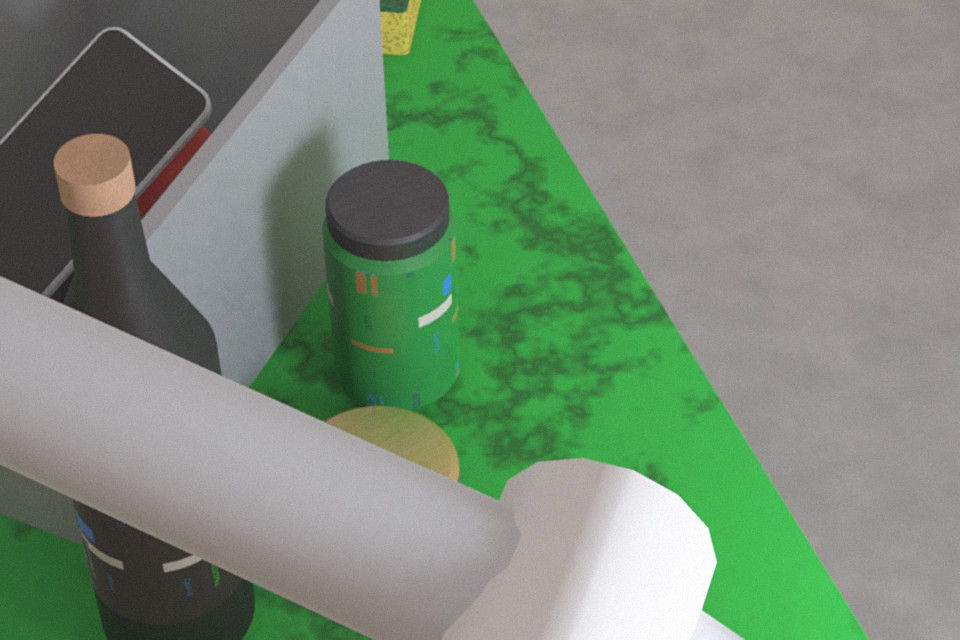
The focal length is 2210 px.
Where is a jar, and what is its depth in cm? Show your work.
Location: (392, 284)
Edge pixels: (386, 160), (394, 406)
Size in the image = √((394 - 386)² + (406 - 160)²) = 246 px
Actual size ≈ 13.4 cm
Depth = focal length × actual size / size in the image = 2210 × 13.4 / 246 = 120.4 cm
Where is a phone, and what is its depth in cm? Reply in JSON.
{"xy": [74, 107], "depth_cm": 111.4}
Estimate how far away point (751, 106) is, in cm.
271.0
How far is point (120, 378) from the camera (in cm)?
73.1
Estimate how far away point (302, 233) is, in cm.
119.9
